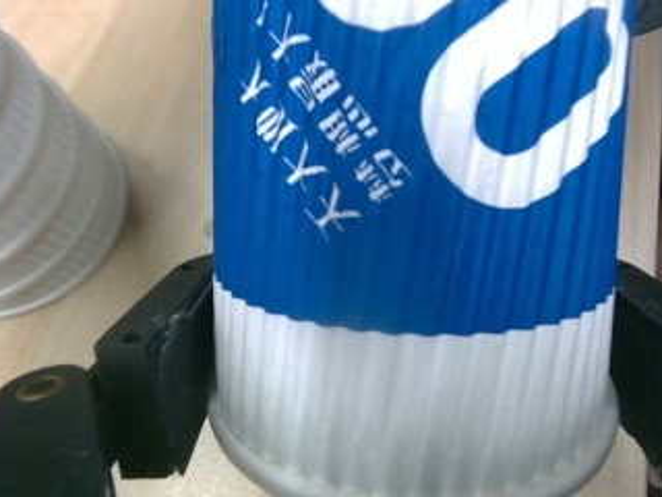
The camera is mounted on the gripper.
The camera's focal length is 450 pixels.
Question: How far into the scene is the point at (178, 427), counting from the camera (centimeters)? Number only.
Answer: 7.3

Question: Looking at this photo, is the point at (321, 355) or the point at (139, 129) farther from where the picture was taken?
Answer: point at (139, 129)

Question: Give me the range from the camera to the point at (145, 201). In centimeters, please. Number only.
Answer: 16.3

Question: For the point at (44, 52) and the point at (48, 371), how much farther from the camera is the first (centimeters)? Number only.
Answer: 11.8

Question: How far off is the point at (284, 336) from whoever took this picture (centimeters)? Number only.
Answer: 6.1

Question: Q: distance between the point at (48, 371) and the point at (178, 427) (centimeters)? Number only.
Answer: 2.1

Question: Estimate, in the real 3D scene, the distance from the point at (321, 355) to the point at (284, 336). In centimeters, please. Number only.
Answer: 0.6

